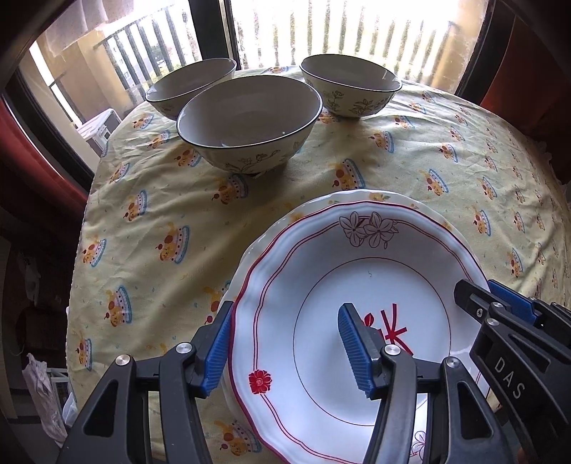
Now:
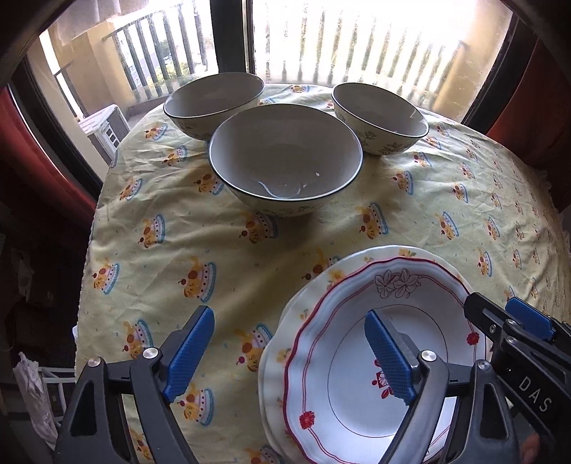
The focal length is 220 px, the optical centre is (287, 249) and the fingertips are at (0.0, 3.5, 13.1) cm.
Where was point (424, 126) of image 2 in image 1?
[397, 84]
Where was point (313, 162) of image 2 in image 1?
[278, 122]
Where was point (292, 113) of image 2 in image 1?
[257, 82]
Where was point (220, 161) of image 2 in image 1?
[189, 129]
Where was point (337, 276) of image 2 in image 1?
[297, 218]
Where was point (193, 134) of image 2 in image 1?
[172, 115]
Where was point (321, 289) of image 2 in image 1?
[280, 232]
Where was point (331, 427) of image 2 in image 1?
[296, 401]
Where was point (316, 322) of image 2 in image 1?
[270, 258]
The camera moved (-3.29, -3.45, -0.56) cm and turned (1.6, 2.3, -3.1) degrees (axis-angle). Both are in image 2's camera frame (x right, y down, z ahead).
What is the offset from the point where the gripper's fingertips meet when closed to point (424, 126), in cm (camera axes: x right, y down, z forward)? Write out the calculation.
Match in image 1: (397, 84)
Lens distortion: noticeable, but triangulation still works here
With the camera's turn undone = (397, 84) rotated by (-1.6, -2.3, 3.1) degrees = (392, 102)
Parallax in x = 392 − 424 = -32 px
Pixels from centre = 392 − 287 = 105 px
Depth = (focal length × move right − pixels from centre × move ahead) ÷ parallax = (220 × (-3.29) − 105 × (-0.56)) ÷ (-32) = (-723.8 − (-58.8)) ÷ (-32) = -665 ÷ (-32) = 20.8 cm
Right of the camera ≈ 17.5 cm
Down from the camera ≈ -15.8 cm
Offset = (right, down, depth) − fingertips = (17.5, -15.8, 20.8) − (0.0, 3.5, 13.1) = (17.5, -19.3, 7.7) cm
Would closing now pinch that exact spot? no
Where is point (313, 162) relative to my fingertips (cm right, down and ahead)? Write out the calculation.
Match in image 1: (278, 122)
Lens distortion: noticeable, but triangulation still works here
With the camera's turn undone = (278, 122) rotated by (-1.6, -2.3, 3.1) degrees = (276, 129)
Parallax in x = 276 − 313 = -37 px
Pixels from centre = 276 − 287 = -11 px
Depth = (focal length × move right − pixels from centre × move ahead) ÷ parallax = (220 × (-3.29) − (-11) × (-0.56)) ÷ (-37) = (-723.8 − 6.16) ÷ (-37) = -729.96 ÷ (-37) = 19.7 cm
Right of the camera ≈ 2.5 cm
Down from the camera ≈ -8.3 cm
Offset = (right, down, depth) − fingertips = (2.5, -8.3, 19.7) − (0.0, 3.5, 13.1) = (2.5, -11.8, 6.6) cm
Would closing now pinch that exact spot? no
